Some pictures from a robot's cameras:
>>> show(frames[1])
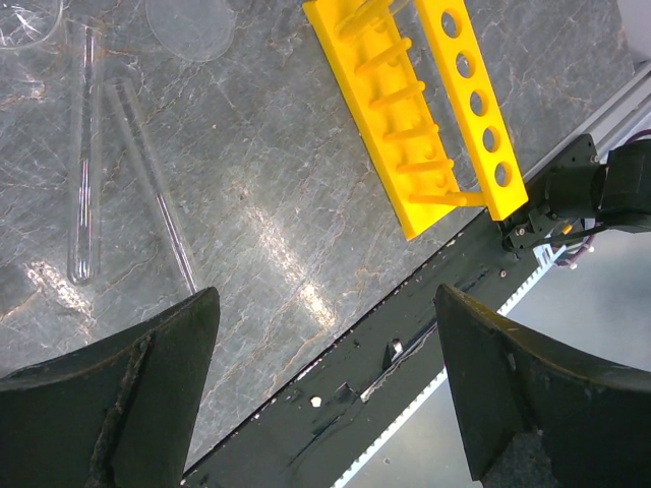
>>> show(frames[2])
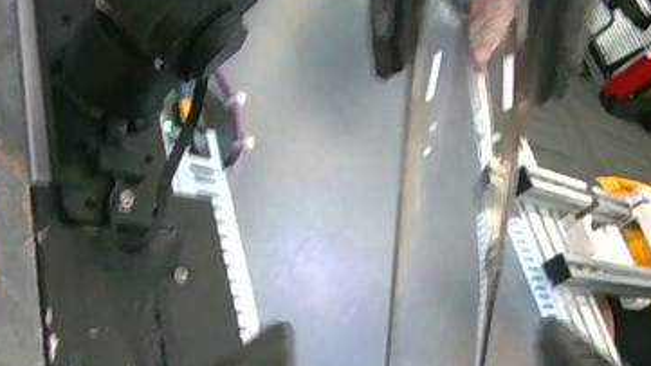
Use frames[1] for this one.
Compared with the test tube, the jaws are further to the right in the image.
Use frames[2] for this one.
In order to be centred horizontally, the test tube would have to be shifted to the left.
